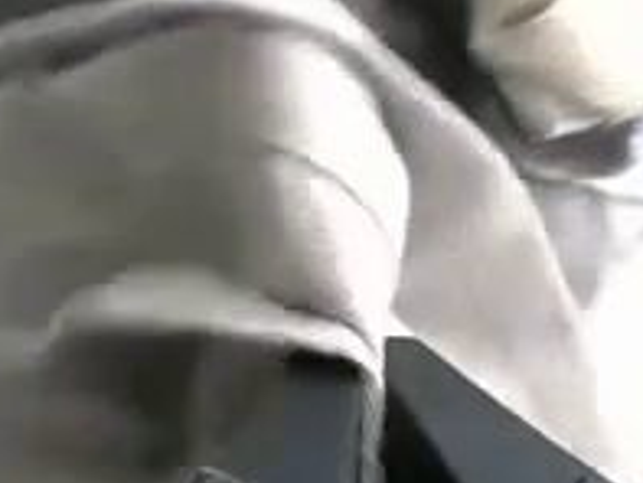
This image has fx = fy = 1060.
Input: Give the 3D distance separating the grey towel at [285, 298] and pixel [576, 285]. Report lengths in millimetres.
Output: It comes to 399 millimeters.
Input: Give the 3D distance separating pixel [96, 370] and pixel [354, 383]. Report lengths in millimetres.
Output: It comes to 34 millimeters.
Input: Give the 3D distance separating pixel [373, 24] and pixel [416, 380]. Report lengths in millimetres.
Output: It comes to 450 millimeters.
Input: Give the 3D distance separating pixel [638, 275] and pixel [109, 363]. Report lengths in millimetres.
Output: It comes to 437 millimeters.
